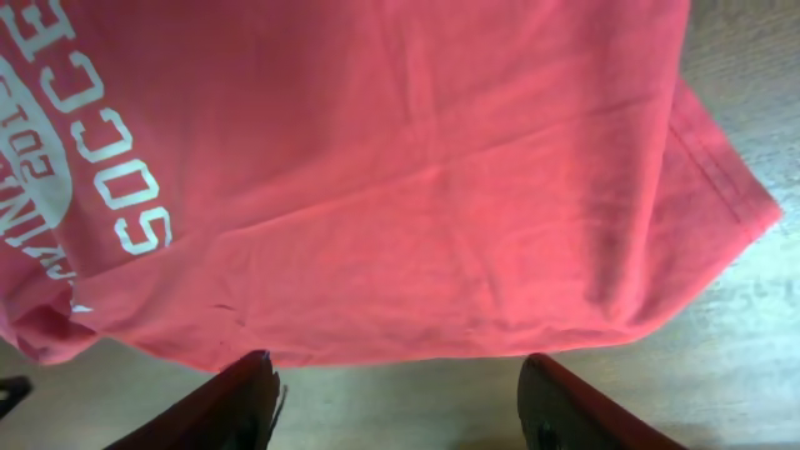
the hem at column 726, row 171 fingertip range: 19 centimeters
